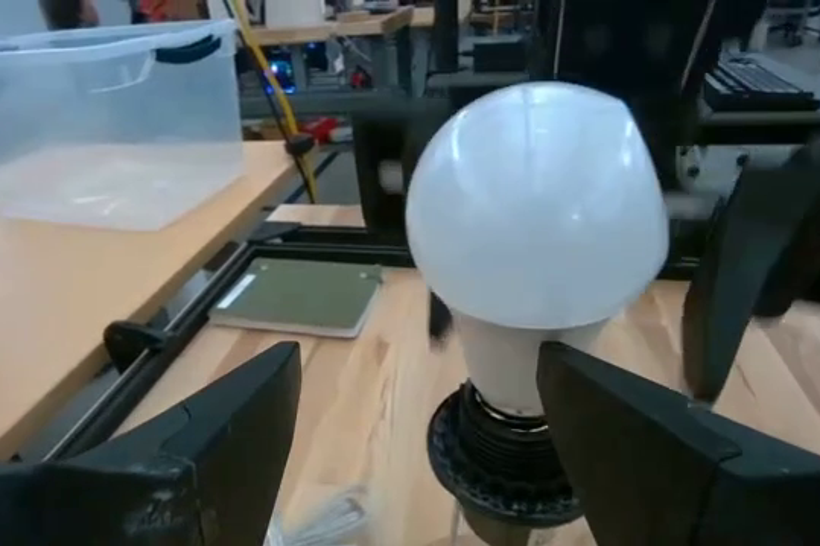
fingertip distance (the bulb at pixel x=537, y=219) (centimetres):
3.9
